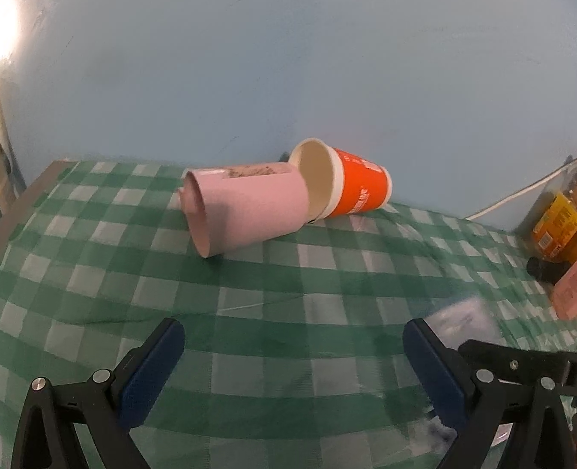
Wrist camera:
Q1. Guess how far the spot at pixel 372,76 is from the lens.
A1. 10.1 inches.

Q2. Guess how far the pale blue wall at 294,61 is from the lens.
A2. 9.8 inches.

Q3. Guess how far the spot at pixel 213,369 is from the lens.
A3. 6.3 inches.

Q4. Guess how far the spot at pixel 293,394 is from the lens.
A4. 6.2 inches.

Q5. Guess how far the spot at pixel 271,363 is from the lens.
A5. 6.8 inches.

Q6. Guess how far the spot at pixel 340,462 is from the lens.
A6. 4.8 inches.

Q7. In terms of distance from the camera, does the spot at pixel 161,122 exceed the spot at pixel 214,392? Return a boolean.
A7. True

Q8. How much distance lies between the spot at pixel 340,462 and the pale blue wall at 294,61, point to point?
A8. 14.4 inches.

